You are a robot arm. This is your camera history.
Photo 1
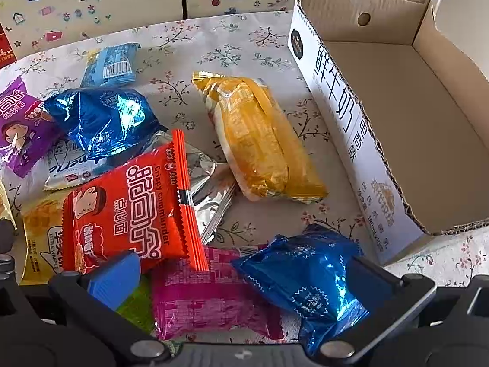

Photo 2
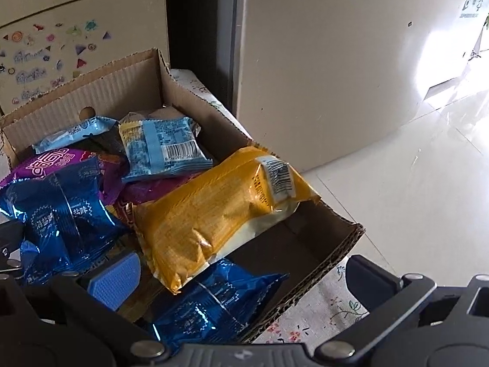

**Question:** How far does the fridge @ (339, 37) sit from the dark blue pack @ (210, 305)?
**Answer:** 43.5 cm

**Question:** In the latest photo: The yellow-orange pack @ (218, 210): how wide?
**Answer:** 5.4 cm

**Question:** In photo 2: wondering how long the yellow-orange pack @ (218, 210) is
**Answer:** 11.4 cm

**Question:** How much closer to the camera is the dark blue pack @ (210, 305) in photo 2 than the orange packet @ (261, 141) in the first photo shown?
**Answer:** 5.9 cm

